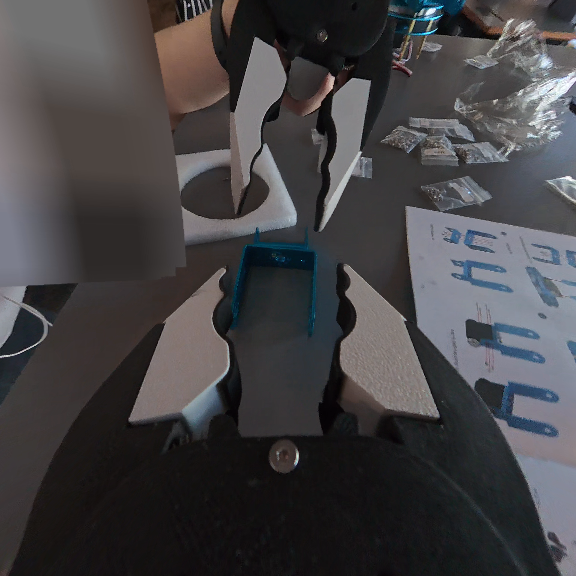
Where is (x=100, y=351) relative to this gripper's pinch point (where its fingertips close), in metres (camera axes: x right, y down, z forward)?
(-0.125, 0.056, 0.010)

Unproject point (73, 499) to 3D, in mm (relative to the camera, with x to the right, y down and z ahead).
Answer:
(-42, 42, 47)

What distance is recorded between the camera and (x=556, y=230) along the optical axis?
24.3 cm

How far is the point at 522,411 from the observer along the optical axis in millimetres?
147

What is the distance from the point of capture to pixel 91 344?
16.5 cm

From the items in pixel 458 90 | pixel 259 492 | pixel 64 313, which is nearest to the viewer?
pixel 259 492

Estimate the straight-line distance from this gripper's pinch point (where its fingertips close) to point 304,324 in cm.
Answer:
5.1

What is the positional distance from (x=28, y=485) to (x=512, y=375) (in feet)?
0.939

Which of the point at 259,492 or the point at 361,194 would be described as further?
the point at 361,194

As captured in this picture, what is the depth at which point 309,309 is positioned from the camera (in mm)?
187

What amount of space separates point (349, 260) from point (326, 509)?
0.618 ft

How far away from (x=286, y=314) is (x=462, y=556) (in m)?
0.151

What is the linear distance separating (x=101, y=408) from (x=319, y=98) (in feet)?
0.782

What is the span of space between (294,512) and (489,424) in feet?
0.169

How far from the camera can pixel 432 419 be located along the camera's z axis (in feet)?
0.199

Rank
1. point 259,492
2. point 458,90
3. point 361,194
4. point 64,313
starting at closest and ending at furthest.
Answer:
point 259,492 < point 64,313 < point 361,194 < point 458,90

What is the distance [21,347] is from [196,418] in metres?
0.612

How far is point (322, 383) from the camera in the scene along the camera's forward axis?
160 mm

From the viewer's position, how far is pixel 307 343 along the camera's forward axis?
0.173 metres

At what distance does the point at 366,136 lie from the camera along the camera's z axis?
6.70 inches

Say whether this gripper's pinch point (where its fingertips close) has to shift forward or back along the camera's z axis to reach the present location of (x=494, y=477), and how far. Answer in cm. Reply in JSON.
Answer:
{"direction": "back", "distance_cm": 10.3}

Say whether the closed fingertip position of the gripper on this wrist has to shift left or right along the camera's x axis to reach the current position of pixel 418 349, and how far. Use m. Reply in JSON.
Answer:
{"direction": "right", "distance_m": 0.045}

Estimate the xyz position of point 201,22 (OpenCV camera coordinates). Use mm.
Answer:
(-88, -269, 245)

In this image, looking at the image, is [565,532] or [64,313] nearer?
[565,532]

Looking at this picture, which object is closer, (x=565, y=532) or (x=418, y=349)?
(x=418, y=349)

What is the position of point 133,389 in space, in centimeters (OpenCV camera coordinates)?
(-4.3, 2.8, 6.7)

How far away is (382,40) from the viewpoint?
152mm
